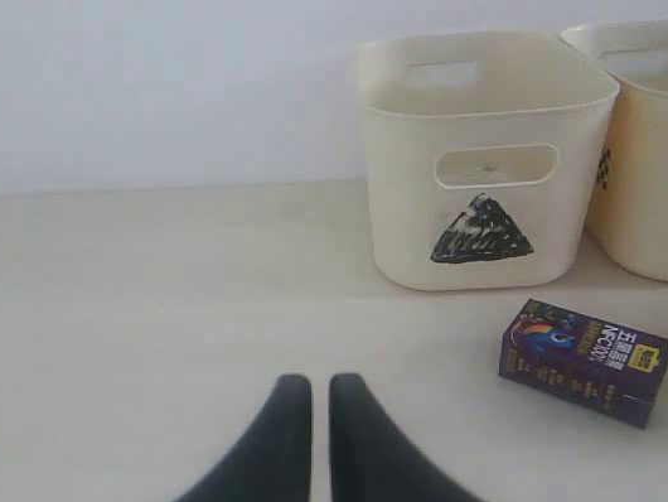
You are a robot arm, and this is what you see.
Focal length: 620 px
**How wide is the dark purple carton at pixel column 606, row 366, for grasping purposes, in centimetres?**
I'd put it at 5.5 cm.

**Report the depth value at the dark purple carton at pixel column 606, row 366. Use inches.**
The dark purple carton at pixel column 606, row 366 sits about 14.0 in away.

